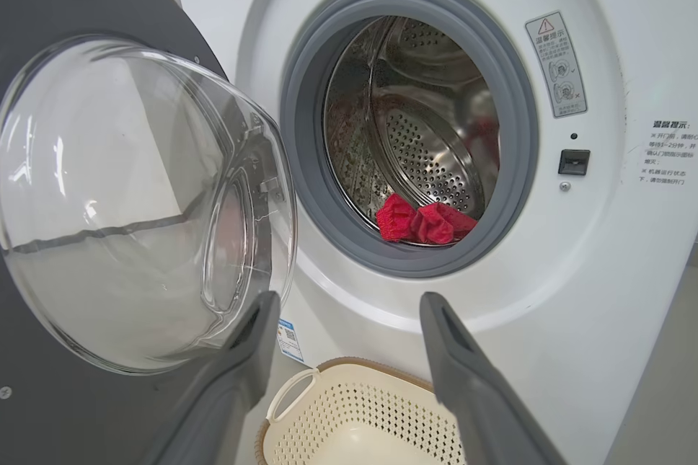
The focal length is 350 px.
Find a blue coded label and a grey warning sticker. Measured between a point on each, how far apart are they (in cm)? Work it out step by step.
Blue coded label: pixel (289, 339), depth ≈ 75.3 cm
Grey warning sticker: pixel (555, 63), depth ≈ 28.3 cm
Difference across the image ≈ 42.1 cm
Depth difference = 75.3 - 28.3 = 47.0 cm
Total distance = sqrt(difference across the image^2 + depth difference^2) = sqrt(42.1^2 + 47.0^2) = 63.1 cm
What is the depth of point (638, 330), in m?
0.323
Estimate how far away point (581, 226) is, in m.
0.327
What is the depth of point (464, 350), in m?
0.084
